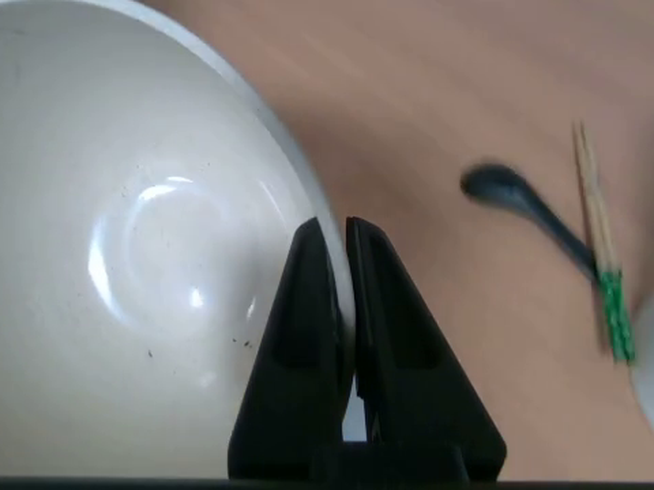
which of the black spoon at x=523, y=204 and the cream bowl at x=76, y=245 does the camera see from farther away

The more distant is the black spoon.

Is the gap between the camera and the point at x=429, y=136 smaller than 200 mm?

no

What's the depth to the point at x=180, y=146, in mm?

Depth: 149 mm.

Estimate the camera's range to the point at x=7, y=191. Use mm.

144 mm from the camera.

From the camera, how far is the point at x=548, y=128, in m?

I'd say 0.417 m.

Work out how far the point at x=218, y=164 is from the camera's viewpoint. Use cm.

Approximately 15.0 cm.

